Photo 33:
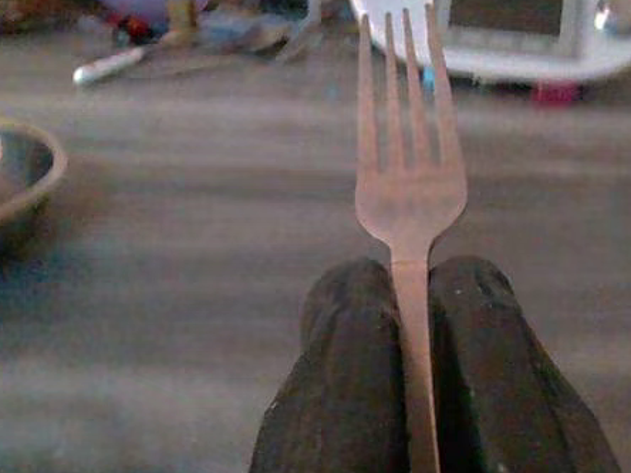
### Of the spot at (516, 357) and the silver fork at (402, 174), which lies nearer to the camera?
spot at (516, 357)

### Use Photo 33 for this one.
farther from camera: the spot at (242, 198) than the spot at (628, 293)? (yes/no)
yes

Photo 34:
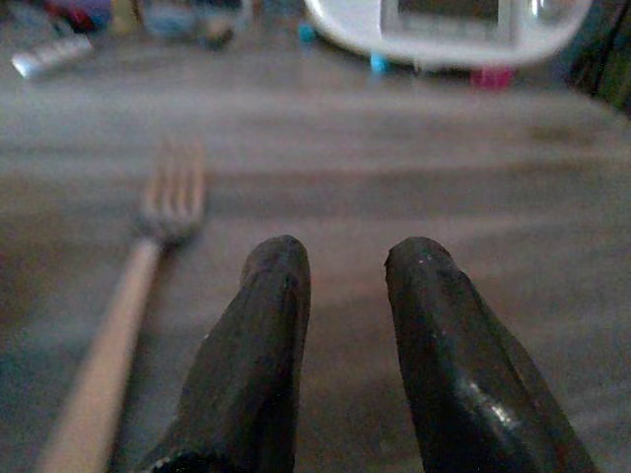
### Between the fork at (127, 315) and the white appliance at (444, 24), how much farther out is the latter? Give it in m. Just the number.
0.214

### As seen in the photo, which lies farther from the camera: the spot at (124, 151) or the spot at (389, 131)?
spot at (389, 131)

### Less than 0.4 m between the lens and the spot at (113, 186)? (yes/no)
yes

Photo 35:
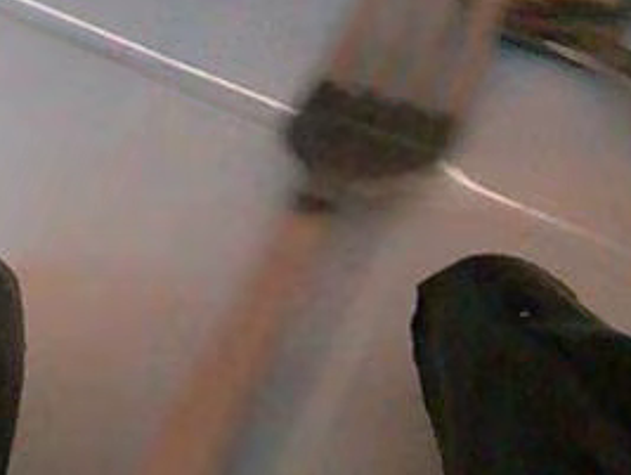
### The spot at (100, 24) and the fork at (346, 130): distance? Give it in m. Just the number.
0.048

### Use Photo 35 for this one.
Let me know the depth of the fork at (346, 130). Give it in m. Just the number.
0.141

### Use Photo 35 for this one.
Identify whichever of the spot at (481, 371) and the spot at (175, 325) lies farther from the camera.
spot at (175, 325)

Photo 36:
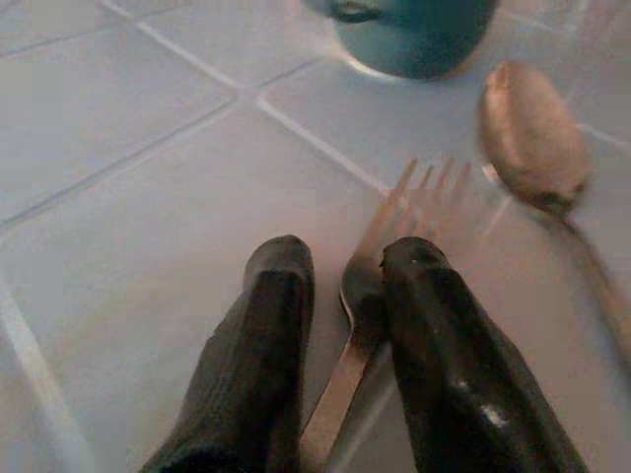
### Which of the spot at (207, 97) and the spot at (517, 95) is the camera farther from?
spot at (207, 97)

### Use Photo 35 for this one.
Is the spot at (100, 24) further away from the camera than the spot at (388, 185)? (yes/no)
yes

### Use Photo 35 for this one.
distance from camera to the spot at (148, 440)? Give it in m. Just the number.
0.101

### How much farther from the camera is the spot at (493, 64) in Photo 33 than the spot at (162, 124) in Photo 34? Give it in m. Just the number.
0.233

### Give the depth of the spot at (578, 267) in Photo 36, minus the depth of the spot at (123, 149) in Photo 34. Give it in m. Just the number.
-0.094

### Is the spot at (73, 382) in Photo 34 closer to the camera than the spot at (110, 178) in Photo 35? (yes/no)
yes

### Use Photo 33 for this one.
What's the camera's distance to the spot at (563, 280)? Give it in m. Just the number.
0.232

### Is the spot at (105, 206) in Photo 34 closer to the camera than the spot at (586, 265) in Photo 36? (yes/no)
no

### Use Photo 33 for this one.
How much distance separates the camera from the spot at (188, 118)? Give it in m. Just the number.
0.405

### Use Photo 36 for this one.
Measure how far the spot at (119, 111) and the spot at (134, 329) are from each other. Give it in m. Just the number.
0.098

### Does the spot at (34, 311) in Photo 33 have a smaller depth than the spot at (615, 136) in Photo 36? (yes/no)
no

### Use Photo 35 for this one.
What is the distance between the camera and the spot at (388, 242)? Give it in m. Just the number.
0.128

